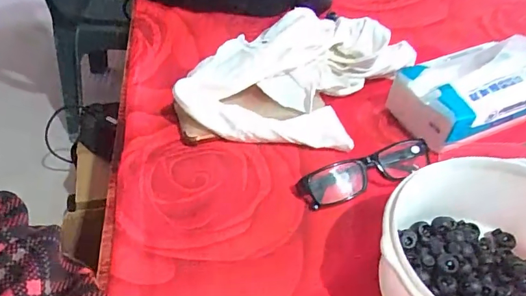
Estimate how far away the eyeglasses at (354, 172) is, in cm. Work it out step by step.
Opposite edges: (297, 195), (429, 151)
True size ~ 13.3 cm
Size in pixels = sqrt((429 - 297)**2 + (195 - 151)**2) = 139 px
Focal length ~ 440 px
Depth = focal length * true size / size in pixels = 440 * 13.3 / 139 = 42.1 cm
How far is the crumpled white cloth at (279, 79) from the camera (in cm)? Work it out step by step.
Opposite edges: (181, 132), (414, 52)
True size ~ 27.7 cm
Size in pixels = sqrt((414 - 181)**2 + (132 - 52)**2) = 246 px
Depth = focal length * true size / size in pixels = 440 * 27.7 / 246 = 49.5 cm
